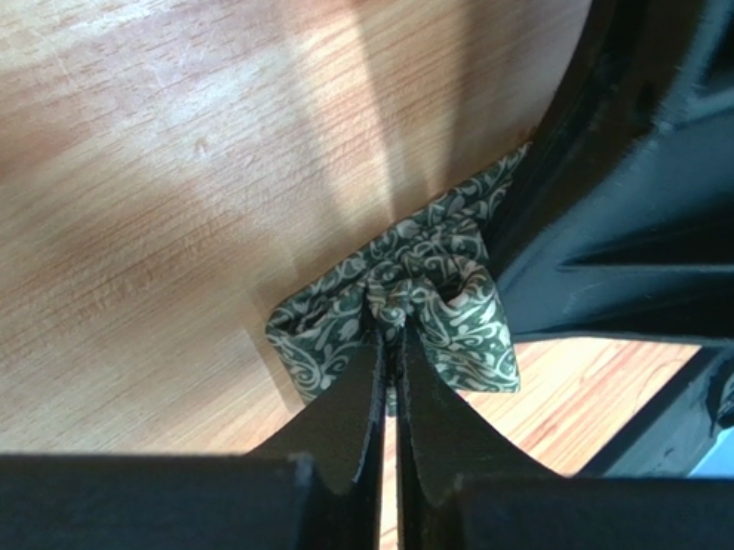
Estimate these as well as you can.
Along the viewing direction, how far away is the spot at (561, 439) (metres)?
0.283
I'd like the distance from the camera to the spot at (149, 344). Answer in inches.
5.0
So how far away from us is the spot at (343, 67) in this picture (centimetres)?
12.5
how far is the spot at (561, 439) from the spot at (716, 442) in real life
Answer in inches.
9.4
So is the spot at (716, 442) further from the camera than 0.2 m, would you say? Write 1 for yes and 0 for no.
1
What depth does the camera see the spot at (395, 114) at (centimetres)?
13.8
